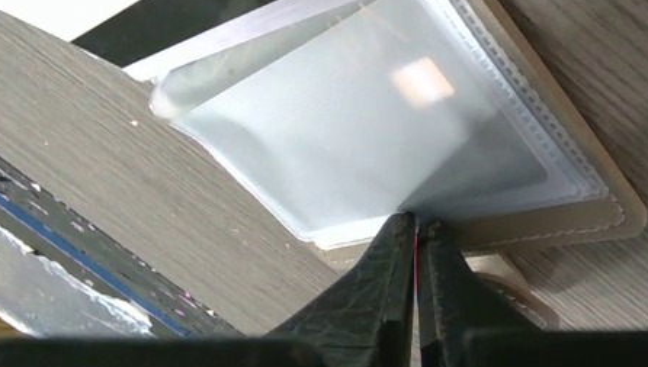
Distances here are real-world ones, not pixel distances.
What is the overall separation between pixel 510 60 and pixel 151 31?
0.074m

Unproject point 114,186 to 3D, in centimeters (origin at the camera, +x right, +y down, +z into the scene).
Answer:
(-7.9, 0.1, 26.0)

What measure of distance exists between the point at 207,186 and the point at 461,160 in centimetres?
11.2

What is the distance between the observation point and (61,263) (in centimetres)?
39.4

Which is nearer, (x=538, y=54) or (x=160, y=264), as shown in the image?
(x=538, y=54)

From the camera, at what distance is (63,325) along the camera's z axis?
1.950ft

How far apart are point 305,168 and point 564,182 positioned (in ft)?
0.210

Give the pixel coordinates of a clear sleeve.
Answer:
[371,131]

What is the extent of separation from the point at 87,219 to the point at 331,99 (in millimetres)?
220

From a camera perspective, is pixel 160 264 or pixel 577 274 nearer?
pixel 577 274

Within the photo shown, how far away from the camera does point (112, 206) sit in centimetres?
28.3

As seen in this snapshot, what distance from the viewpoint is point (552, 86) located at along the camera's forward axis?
9.8 centimetres

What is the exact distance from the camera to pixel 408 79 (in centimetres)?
11.2

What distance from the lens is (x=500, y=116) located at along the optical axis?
10.6 centimetres

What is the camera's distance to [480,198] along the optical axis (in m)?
0.126

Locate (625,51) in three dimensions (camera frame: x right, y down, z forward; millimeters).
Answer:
(45, -20, 88)

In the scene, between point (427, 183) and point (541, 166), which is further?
point (427, 183)

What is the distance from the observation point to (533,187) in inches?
4.52
